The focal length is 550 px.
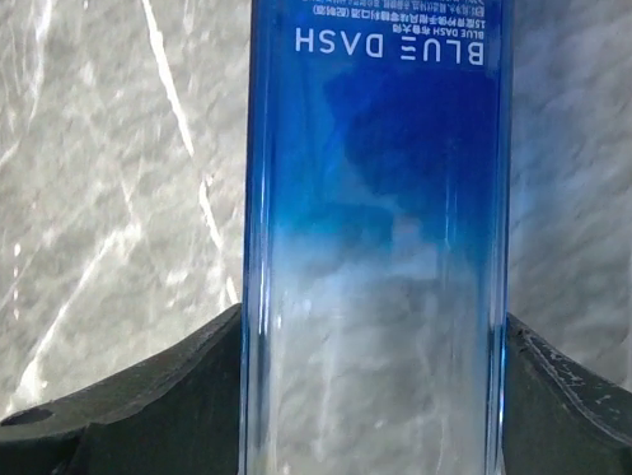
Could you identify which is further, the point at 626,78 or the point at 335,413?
the point at 626,78

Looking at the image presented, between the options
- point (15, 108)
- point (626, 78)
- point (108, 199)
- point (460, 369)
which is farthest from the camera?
point (15, 108)

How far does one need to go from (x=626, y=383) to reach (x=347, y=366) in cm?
11.7

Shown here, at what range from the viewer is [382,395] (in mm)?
115

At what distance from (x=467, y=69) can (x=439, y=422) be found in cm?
7.7

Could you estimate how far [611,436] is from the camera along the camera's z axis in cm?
6.2

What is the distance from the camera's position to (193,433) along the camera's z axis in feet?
0.328

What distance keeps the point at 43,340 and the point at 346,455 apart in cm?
20.2

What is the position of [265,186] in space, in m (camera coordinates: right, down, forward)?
(-0.010, -0.011, 0.121)

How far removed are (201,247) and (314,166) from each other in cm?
12.9

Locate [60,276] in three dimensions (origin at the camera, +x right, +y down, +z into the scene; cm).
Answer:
(-11.4, 1.8, 26.7)

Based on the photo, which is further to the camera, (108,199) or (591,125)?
(108,199)

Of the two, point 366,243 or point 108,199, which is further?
point 108,199

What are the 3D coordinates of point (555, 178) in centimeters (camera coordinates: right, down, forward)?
(8.4, -2.1, 18.4)

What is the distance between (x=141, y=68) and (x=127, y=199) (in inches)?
2.23

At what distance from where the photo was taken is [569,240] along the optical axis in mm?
181

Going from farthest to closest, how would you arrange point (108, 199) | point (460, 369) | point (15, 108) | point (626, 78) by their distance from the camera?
1. point (15, 108)
2. point (108, 199)
3. point (626, 78)
4. point (460, 369)

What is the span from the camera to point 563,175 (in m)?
0.182

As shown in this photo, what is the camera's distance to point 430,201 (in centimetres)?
11.6

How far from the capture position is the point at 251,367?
0.388ft

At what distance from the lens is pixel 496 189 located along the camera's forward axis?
0.117 meters

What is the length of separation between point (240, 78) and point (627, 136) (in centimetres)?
15.0

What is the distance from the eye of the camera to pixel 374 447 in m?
0.114
